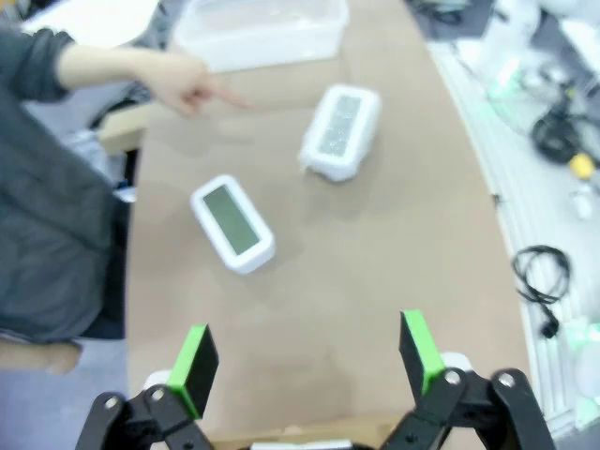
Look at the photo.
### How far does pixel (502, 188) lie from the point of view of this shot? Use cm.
65.8 cm.

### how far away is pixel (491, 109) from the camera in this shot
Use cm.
74.3 cm.

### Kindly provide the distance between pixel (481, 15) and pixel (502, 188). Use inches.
94.6 in.

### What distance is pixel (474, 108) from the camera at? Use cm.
74.5 cm.

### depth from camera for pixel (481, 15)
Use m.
2.097 m.

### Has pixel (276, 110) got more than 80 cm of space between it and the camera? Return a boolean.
False

